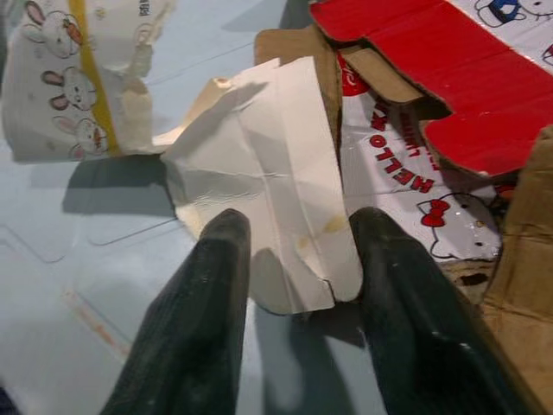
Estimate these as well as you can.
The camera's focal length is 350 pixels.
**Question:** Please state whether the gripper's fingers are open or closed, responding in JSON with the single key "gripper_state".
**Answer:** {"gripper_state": "open"}

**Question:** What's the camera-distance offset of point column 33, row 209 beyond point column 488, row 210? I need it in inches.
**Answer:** 2.3 in

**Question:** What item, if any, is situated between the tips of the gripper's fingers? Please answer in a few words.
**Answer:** A creased piece of white paper or card.

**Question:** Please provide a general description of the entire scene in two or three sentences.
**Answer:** Two dark gripper fingers extend over a pale bluish-grey surface, with a creased piece of white paper or card near their tips. On the left is a torn, curved piece of white material printed with cartoon rabbits and a yellow stripe. On the right are torn pieces of red, white and brown cardboard bearing Hello Kitty printing.

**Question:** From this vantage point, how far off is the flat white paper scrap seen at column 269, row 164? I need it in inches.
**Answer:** 4.5 in

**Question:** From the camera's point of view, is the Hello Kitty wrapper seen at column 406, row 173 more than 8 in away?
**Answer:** no

